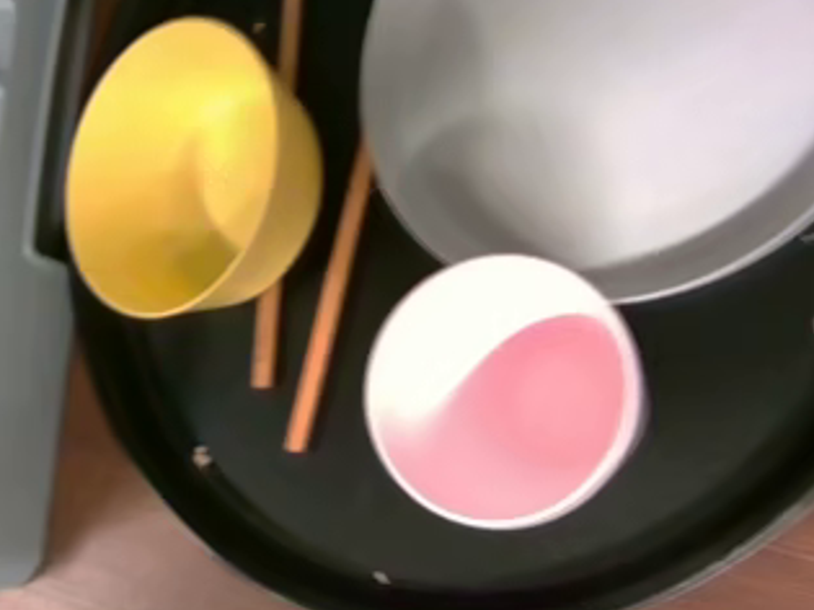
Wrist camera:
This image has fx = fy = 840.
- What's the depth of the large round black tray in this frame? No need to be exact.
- The large round black tray is at a depth of 275 millimetres.
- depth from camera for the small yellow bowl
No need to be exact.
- From the lens, the small yellow bowl is about 391 millimetres away.
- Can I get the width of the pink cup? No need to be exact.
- The width across the pink cup works out to 76 millimetres.
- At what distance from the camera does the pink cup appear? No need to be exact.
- Along the camera's viewing axis, the pink cup is 263 millimetres out.
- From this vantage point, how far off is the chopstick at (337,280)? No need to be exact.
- The camera is separated from the chopstick at (337,280) by 350 millimetres.
